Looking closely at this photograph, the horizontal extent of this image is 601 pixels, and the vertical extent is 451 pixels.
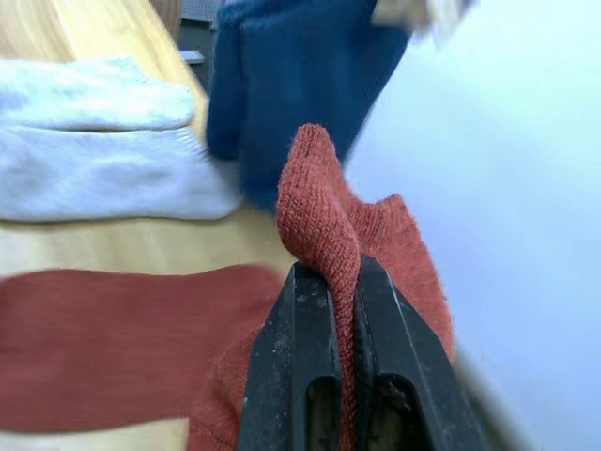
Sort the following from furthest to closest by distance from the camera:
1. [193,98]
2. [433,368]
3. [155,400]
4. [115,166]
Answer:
[193,98] → [115,166] → [155,400] → [433,368]

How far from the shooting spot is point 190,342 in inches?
8.52

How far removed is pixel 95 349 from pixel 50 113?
7.35 inches

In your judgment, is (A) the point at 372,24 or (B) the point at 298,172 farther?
(A) the point at 372,24

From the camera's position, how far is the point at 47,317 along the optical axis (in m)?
0.19

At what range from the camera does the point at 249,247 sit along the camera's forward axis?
0.906 feet

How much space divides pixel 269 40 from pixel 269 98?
3.6 cm

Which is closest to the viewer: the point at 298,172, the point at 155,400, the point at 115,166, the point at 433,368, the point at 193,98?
the point at 433,368

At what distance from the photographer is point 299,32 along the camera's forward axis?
19.2cm

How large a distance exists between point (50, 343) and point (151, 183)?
12.3 centimetres

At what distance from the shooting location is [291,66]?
0.21m

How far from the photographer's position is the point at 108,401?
179 millimetres

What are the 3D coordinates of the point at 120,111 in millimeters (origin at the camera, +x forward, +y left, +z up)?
(302, 150, 93)

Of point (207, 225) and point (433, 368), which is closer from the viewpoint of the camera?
point (433, 368)

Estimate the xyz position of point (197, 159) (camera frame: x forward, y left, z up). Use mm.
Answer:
(299, 84, 52)

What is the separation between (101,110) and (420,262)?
0.28 metres

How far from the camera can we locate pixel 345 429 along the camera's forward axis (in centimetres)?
6.4

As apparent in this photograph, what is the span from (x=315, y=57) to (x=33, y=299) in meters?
0.20

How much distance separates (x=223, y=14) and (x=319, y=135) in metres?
0.15

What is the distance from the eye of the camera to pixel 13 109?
0.848 ft

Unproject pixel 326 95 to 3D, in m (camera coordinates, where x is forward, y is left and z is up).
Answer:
(0.222, -0.015, 0.077)

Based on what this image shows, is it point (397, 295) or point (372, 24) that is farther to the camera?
point (372, 24)

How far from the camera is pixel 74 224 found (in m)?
0.23
